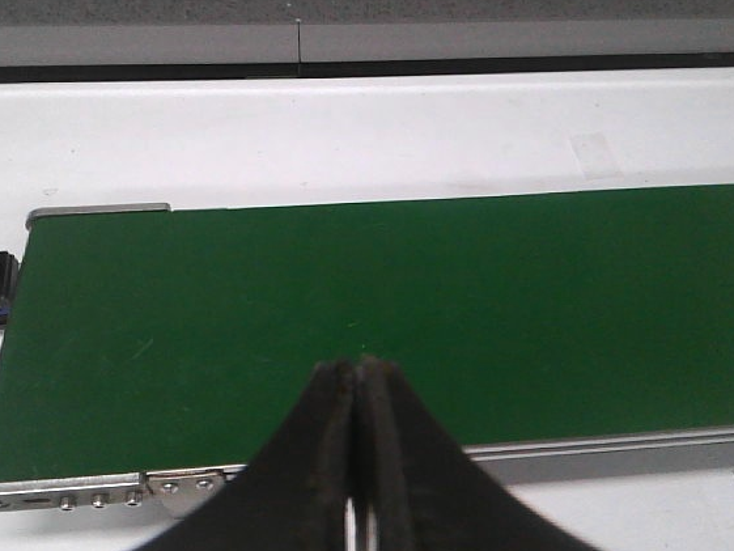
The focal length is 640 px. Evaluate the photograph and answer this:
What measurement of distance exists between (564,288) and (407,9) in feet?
0.857

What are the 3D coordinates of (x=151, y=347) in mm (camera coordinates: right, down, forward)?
(-107, 36, 318)

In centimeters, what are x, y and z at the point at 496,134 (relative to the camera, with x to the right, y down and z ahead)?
(10.2, -11.1, 50.6)

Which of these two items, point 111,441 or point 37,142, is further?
point 37,142

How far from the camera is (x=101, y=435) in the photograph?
0.960 ft

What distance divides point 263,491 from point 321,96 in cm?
47.8

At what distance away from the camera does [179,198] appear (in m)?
0.454

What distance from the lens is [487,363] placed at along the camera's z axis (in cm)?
32.3

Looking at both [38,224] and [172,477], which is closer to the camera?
[172,477]

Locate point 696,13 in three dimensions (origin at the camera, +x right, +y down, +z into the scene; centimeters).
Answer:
(26.3, -20.9, 51.6)

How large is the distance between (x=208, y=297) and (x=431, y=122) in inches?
10.14

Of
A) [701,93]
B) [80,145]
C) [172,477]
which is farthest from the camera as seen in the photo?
[701,93]

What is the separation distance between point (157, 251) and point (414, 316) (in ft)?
0.472

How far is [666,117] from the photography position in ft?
1.723

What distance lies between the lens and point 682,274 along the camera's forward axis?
35.9cm

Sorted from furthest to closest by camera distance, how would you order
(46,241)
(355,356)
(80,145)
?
(80,145) > (46,241) > (355,356)

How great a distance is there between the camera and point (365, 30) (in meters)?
0.506

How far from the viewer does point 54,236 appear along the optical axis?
1.148 ft

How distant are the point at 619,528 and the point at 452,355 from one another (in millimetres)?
134

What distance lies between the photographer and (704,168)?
496 millimetres

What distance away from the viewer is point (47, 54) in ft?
1.651

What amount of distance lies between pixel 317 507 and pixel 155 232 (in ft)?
1.014

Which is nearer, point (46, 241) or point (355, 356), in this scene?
point (355, 356)
